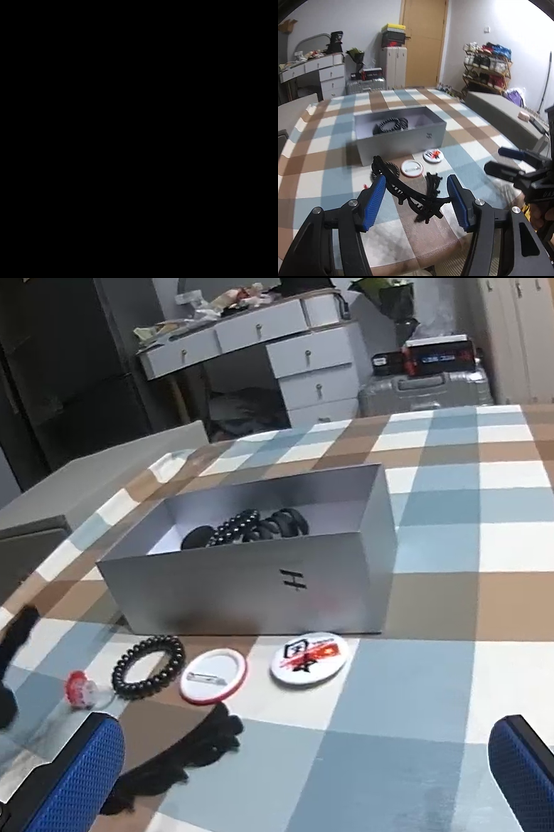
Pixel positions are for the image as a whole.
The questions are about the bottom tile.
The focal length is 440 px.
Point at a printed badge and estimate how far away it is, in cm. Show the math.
Location: (307, 659)
Endpoints: (270, 671), (348, 650)
Apparent size = √((348 - 270)² + (671 - 650)²) = 81 px
True size ≈ 4.3 cm
Distance = focal length × true size / apparent size = 440 × 4.3 / 81 = 23.4 cm
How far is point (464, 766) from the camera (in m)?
0.162
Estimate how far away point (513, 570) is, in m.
0.254
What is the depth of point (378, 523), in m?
0.247
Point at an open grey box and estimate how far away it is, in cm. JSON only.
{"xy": [254, 595], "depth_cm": 24.7}
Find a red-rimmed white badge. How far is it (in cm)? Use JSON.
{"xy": [216, 676], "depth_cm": 24.2}
